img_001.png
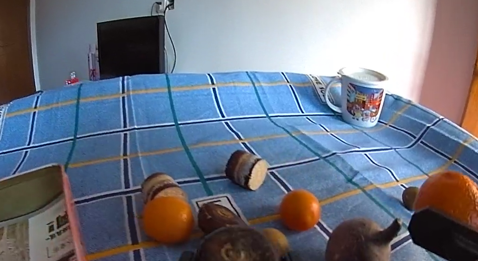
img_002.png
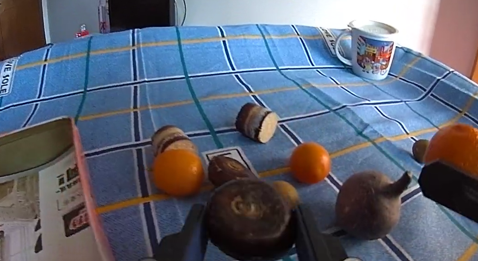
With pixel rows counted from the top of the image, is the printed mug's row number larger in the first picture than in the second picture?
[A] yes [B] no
A

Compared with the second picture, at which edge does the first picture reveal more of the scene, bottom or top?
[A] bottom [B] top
B

